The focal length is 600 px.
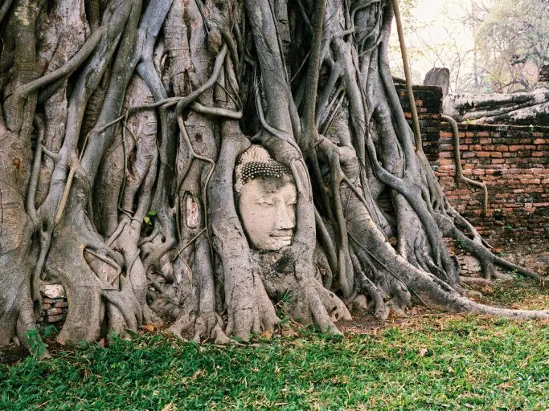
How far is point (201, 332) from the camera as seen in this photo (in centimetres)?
390

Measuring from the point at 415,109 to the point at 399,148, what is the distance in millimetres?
603

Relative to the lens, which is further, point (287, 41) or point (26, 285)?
point (287, 41)

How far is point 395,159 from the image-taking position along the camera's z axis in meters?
5.68

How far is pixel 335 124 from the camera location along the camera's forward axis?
5391mm

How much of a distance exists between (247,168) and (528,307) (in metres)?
2.51

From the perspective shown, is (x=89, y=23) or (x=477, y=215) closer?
(x=89, y=23)

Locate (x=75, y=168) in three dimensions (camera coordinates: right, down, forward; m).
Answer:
(-1.35, -0.25, 4.03)

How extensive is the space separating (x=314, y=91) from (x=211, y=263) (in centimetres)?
166

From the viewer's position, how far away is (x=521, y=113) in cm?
1014

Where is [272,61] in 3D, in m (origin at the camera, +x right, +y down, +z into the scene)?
(-0.01, -1.15, 4.79)

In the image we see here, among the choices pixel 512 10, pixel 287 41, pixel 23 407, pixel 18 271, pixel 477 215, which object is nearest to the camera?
pixel 23 407

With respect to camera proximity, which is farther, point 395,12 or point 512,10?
point 512,10

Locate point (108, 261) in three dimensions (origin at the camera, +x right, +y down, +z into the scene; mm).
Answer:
(-1103, 370, 3956)

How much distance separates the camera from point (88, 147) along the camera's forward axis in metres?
4.16

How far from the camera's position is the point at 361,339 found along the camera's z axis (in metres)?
3.91

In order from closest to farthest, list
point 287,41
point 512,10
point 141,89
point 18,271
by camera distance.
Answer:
1. point 18,271
2. point 141,89
3. point 287,41
4. point 512,10

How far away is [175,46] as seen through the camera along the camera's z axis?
14.8ft

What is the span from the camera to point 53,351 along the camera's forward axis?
3584 millimetres

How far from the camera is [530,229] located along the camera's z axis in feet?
23.4

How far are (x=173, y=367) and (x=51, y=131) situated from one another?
1.84 meters

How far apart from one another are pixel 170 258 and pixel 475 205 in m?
4.00

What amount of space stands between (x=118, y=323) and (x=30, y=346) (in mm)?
543
